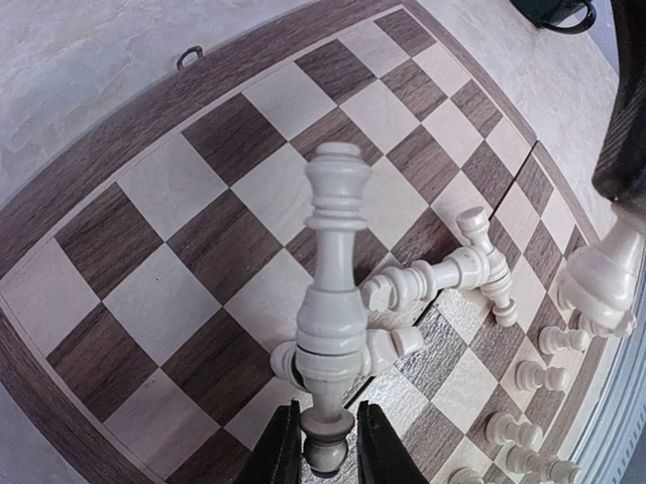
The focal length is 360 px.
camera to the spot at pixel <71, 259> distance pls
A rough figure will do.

Approximately 10 centimeters.

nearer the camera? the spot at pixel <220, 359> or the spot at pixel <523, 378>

The spot at pixel <220, 359>.

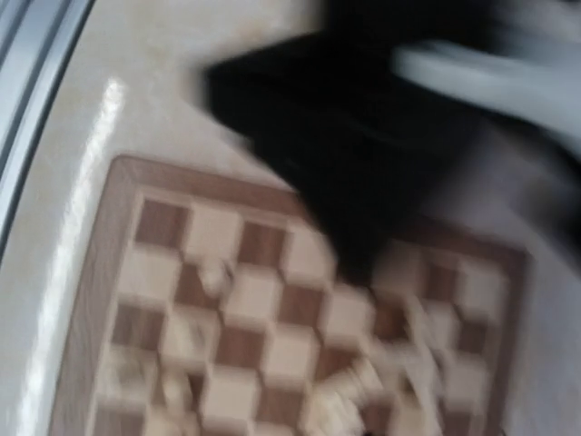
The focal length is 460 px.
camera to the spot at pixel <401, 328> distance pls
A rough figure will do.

Approximately 28 centimeters.

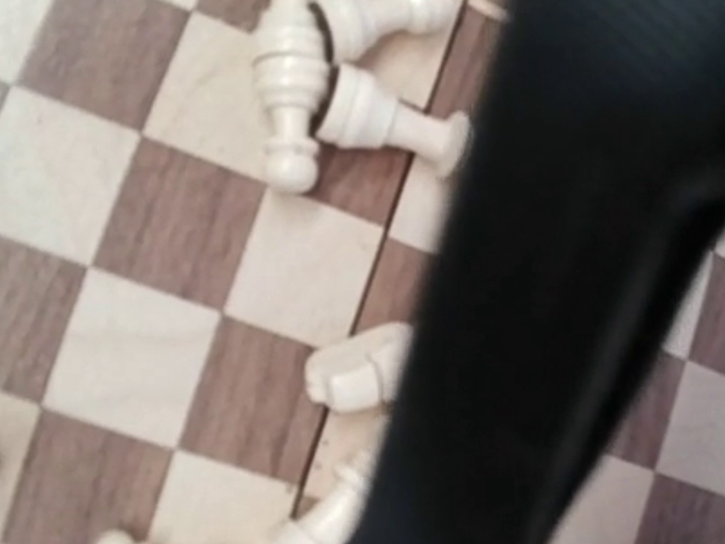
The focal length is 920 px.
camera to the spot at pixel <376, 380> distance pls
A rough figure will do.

Approximately 19 centimeters.

